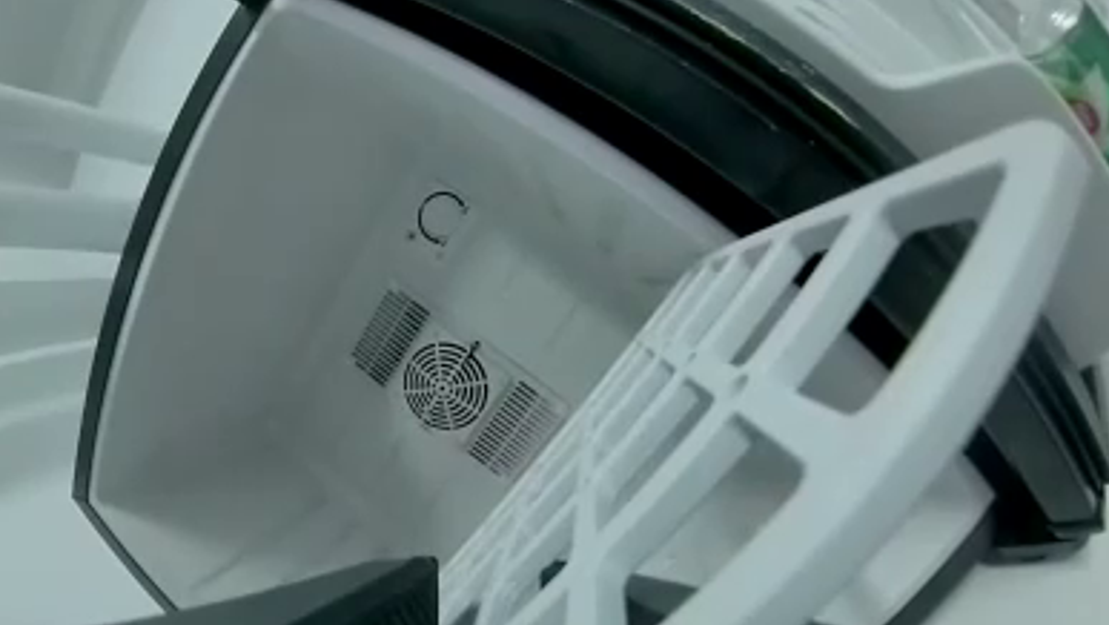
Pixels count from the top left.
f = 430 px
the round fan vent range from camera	391 mm
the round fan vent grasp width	79 mm
